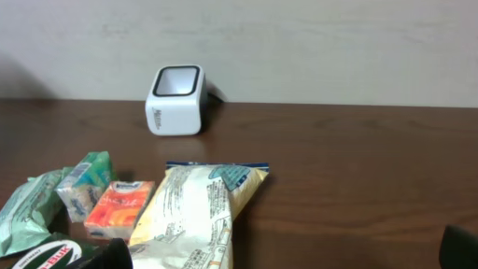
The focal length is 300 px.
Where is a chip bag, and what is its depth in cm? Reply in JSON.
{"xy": [180, 241], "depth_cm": 26.2}
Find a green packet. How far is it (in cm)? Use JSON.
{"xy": [16, 232], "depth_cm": 29.1}
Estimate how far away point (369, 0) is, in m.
0.506
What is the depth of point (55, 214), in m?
0.334
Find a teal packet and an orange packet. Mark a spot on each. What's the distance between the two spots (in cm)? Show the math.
Teal packet: at (80, 189), depth ≈ 32.0 cm
Orange packet: at (124, 199), depth ≈ 32.9 cm
Offset in the image plane ≈ 4.4 cm
Depth offset = 32.9 - 32.0 = 0.9 cm
Straight-line distance = √(offset in the image plane² + depth offset²) = √(4.4² + 0.9²) = 4.5 cm
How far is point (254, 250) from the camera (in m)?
0.303
